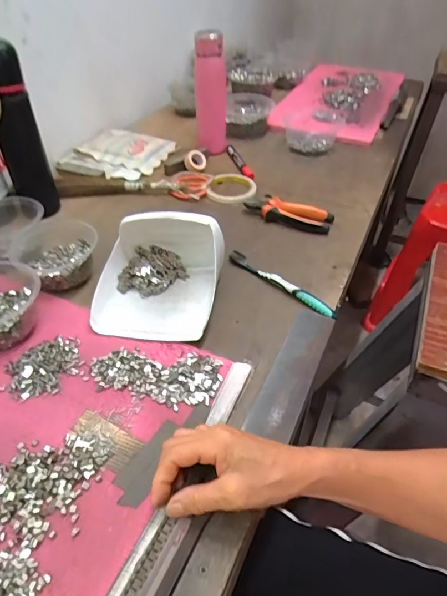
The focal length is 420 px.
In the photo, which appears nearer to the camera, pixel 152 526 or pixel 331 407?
pixel 152 526

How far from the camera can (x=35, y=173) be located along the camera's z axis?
69.7 cm

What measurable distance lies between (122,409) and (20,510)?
12.2cm

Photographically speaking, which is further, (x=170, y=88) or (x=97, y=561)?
(x=170, y=88)

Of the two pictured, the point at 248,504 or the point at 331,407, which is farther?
the point at 331,407

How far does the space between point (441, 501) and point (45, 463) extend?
0.348 metres

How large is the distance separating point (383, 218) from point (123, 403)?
5.970ft

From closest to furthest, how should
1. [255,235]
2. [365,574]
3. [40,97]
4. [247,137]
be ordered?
[365,574]
[255,235]
[40,97]
[247,137]

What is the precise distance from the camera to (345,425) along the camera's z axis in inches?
47.25

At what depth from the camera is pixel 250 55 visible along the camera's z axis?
1460 mm

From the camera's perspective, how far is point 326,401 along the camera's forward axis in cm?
113.0

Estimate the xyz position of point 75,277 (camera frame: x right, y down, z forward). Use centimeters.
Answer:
(-20.1, -2.8, 57.0)

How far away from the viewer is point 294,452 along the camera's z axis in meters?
0.362

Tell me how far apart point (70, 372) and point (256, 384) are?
210 millimetres

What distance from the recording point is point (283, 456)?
352 mm

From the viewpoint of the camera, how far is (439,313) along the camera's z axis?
608 mm

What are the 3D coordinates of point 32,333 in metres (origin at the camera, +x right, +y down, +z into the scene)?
(-0.234, 0.043, 0.518)

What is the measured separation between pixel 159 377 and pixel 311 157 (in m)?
0.647

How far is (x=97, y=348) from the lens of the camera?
0.496m

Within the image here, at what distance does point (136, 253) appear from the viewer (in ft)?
2.019

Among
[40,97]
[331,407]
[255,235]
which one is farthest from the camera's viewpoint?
[331,407]

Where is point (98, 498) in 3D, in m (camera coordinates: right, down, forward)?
(-0.110, 0.177, 0.374)

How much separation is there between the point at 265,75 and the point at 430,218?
0.626m
